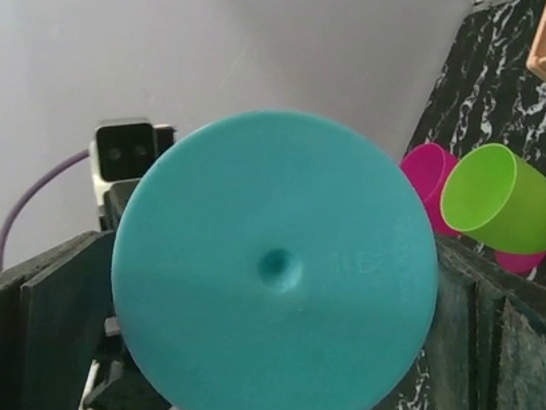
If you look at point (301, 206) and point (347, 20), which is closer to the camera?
point (301, 206)

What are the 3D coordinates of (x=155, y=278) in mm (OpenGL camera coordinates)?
(-25, -16, -115)

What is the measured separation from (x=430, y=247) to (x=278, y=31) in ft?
2.526

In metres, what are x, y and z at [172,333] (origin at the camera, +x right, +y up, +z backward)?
(-0.022, -0.028, -0.116)

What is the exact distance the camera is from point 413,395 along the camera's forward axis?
0.637 metres

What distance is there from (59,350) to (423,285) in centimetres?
8.1

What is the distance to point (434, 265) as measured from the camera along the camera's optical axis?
122 mm

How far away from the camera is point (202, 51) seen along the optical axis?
797 millimetres

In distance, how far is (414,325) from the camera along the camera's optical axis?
0.388 feet

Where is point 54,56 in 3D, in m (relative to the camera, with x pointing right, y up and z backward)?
(-0.306, 0.208, -0.731)

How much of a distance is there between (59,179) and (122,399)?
408 mm

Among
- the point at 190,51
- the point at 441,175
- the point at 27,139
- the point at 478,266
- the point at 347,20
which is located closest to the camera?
the point at 478,266

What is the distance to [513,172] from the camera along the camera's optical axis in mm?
446

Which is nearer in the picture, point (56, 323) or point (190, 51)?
point (56, 323)

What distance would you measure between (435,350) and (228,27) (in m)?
0.754

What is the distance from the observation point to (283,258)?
0.118m

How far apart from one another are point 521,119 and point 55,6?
0.652 m

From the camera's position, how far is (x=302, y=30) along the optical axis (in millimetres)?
845

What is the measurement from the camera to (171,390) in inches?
4.58

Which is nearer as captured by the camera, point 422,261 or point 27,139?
point 422,261

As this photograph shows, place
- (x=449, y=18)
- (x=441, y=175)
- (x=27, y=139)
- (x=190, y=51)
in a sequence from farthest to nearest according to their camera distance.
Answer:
(x=449, y=18) → (x=190, y=51) → (x=27, y=139) → (x=441, y=175)

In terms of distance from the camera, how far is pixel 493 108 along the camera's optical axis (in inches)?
28.72

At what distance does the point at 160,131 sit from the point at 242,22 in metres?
0.492
